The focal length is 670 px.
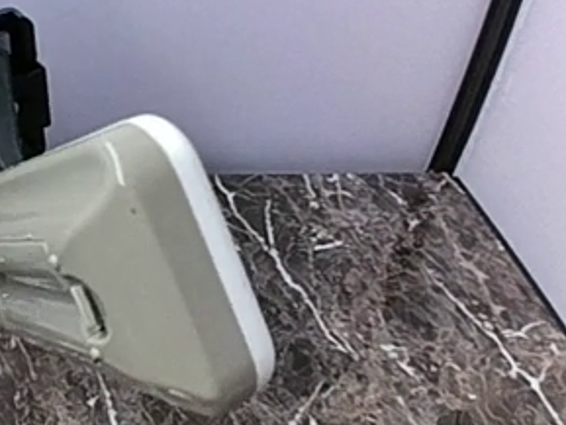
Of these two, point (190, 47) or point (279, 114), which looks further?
point (279, 114)

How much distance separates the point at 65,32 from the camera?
26.64 inches

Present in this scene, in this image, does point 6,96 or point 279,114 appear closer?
point 6,96

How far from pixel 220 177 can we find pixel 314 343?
0.26 metres

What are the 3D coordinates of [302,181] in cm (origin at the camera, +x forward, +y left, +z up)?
(84.2, -2.4, 3.9)

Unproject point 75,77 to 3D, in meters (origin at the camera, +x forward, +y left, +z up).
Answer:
(0.716, 0.231, 0.152)

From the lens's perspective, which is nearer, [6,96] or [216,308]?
[216,308]

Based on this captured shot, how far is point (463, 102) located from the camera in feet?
3.05

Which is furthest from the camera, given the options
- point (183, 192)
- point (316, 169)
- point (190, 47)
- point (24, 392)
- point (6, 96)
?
point (316, 169)

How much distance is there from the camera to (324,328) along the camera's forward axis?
656 mm

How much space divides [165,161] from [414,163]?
93.1 cm

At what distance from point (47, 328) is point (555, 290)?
77.9 centimetres

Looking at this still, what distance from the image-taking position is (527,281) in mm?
799

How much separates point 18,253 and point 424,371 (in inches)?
22.76

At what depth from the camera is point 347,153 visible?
0.94 meters

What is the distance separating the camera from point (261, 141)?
867mm

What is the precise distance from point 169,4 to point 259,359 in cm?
66.2

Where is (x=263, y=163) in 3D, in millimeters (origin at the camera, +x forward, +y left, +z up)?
(893, 26, 65)

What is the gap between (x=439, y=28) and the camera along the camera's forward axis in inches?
33.61

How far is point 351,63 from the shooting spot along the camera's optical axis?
0.84 meters

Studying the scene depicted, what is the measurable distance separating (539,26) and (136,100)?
0.52 meters

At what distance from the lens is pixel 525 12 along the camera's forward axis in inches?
32.65

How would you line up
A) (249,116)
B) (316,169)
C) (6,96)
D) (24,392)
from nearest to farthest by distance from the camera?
1. (6,96)
2. (24,392)
3. (249,116)
4. (316,169)
